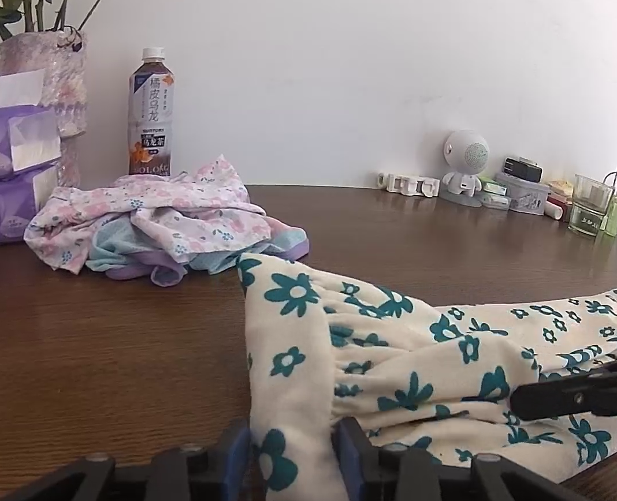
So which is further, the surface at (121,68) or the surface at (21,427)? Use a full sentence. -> Of the surface at (121,68) and the surface at (21,427), the more distant from the viewpoint is the surface at (121,68).
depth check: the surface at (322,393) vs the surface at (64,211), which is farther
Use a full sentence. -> Between the surface at (322,393) and the surface at (64,211), the one lying at greater depth is the surface at (64,211).
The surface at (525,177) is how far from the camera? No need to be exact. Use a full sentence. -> Seen from the camera, the surface at (525,177) lies at a depth of 78 cm.
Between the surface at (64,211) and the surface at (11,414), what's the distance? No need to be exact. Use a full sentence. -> The distance of the surface at (64,211) from the surface at (11,414) is about 21 cm.
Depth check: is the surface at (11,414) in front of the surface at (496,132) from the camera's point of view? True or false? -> true
